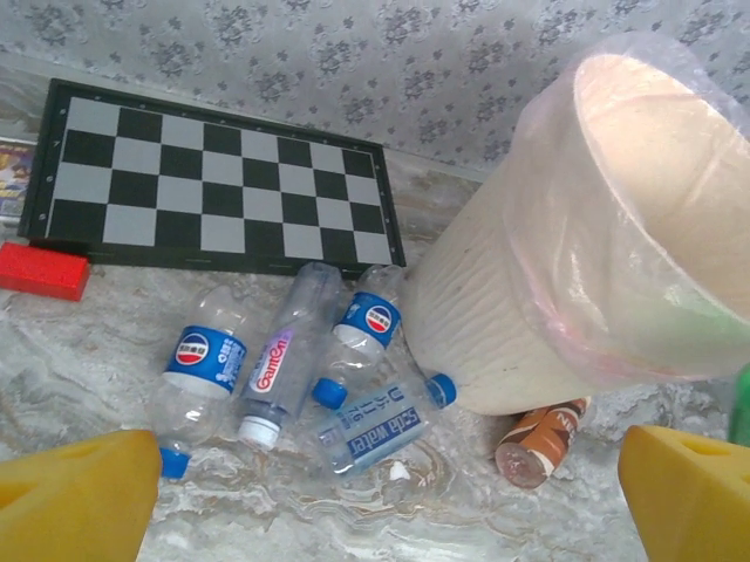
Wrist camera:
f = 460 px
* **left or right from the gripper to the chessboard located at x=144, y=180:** left
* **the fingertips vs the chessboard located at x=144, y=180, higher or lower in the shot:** lower
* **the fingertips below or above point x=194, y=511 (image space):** above
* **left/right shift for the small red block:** left by 29 cm
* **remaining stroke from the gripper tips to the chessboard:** 36 cm
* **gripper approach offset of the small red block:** 26 cm
